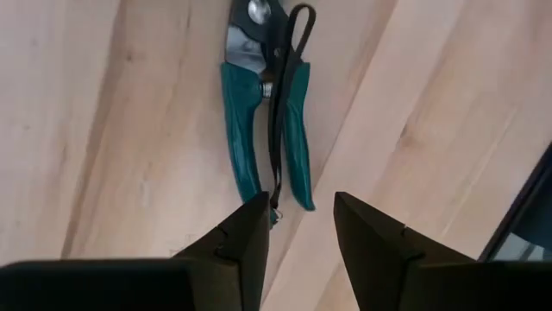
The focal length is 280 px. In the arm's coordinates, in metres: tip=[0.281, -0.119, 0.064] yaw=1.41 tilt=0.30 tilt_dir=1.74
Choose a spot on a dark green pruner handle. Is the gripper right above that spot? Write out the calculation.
Dark green pruner handle: pixel (294, 126)
Where the gripper would land: (264, 161)
Gap right in the image ≈ 0.014 m
Gap up in the image ≈ 0.024 m
Image right, in the arm's axes = (cos(yaw), sin(yaw)) = (cos(1.41), sin(1.41)) = (0.160, 0.987)
Image up, in the arm's axes = (-sin(yaw), cos(yaw)) = (-0.987, 0.160)
Move = gap right · image right + gap up · image up = 0.014 · (0.160, 0.987) + 0.024 · (-0.987, 0.160) = (-0.021, 0.018) m
Goal = tip + move = (0.281, -0.119) + (-0.021, 0.018) = (0.260, -0.101) m
Length of the move = √((-0.021)² + 0.018²) = 0.028 m
Lined up (within 0.02 m)? 0.028 ≥ 0.02, so no
